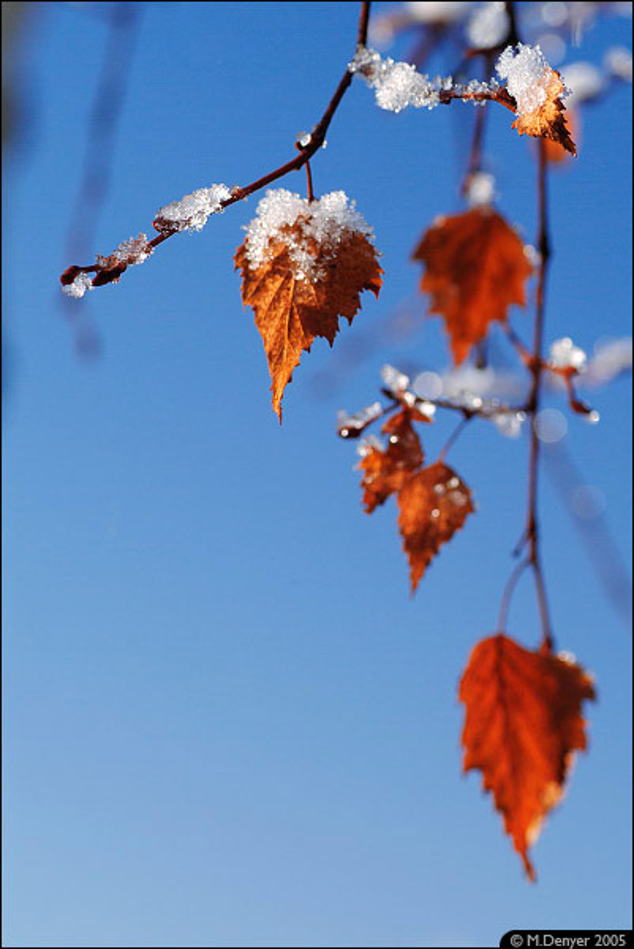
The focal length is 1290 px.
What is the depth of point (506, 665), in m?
0.218
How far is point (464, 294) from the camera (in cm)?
18.4
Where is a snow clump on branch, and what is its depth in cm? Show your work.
Position in the image: (192, 209)
Edge pixels: (155, 226), (230, 190)
Size in the image = sqrt((230 - 155)^2 + (226 - 190)^2) = 83 px
Physical size ≈ 1.4 cm
Distance from the camera = focal length * physical size / size in the image = 1290 * 1.4 / 83 = 21.8 cm
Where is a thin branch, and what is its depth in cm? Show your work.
Position in the image: (536, 400)
Edge pixels: (541, 139), (546, 647)
Size in the image = sqrt((546 - 541)^2 + (647 - 139)^2) = 508 px
Physical size ≈ 8.3 cm
Distance from the camera = focal length * physical size / size in the image = 1290 * 8.3 / 508 = 21.1 cm
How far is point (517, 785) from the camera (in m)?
0.207
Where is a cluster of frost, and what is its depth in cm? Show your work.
Position in the image: (410, 83)
Edge pixels: (348, 68), (494, 90)
Size in the image = sqrt((494 - 348)^2 + (90 - 68)^2) = 148 px
Physical size ≈ 2.5 cm
Distance from the camera = focal length * physical size / size in the image = 1290 * 2.5 / 148 = 21.8 cm
